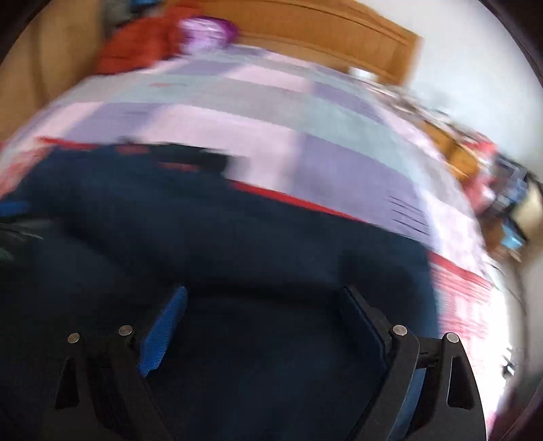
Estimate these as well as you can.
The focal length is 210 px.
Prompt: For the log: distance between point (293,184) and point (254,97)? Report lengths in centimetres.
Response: It's about 36.2 centimetres.

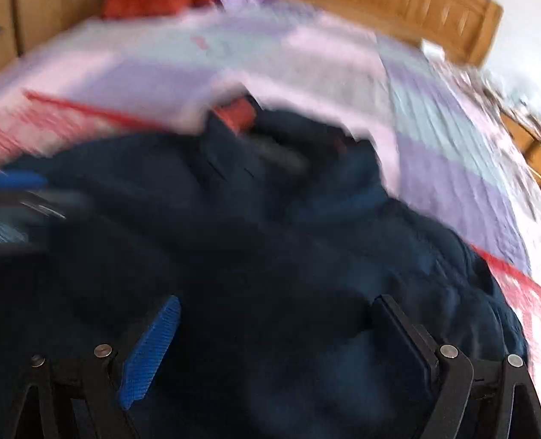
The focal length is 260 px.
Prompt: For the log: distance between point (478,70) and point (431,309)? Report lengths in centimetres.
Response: It's about 178.0 centimetres.

